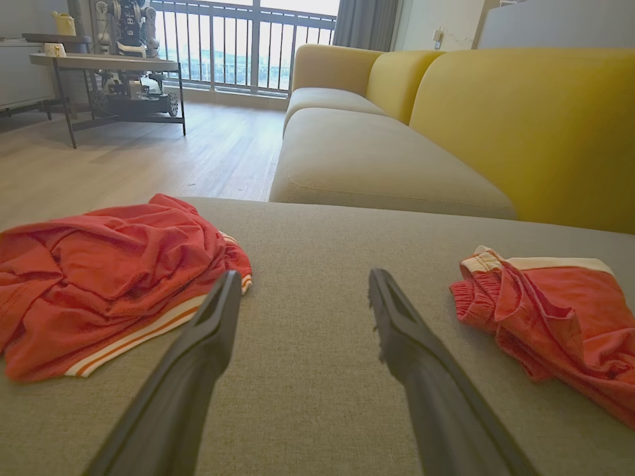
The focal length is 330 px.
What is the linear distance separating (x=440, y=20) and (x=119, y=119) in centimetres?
210.7

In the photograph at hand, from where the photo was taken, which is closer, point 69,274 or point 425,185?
point 69,274

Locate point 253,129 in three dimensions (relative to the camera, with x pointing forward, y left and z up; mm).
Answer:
(2383, 482, 816)

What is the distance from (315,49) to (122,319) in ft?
8.47

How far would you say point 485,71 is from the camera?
974mm

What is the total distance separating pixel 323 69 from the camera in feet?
7.86

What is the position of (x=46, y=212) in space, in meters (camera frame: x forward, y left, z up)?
(1.055, 0.943, 0.088)

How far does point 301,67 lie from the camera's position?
2.42m

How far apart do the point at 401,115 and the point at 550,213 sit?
1.06 metres

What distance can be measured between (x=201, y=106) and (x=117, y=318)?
3.10 m

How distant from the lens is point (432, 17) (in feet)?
6.69

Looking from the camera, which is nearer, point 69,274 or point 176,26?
point 69,274

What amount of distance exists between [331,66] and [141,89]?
4.730ft

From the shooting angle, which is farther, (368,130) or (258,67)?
(258,67)

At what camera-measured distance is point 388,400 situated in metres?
0.22

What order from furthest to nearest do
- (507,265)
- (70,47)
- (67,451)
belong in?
(70,47)
(507,265)
(67,451)

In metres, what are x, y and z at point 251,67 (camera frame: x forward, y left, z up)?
(3.148, 0.662, 1.707)

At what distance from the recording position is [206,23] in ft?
9.70

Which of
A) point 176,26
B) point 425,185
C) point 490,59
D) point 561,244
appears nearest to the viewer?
point 561,244

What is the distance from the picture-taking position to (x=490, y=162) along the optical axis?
0.89 meters

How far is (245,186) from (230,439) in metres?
1.34

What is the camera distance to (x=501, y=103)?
0.88 meters

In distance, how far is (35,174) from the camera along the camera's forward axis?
4.257 ft
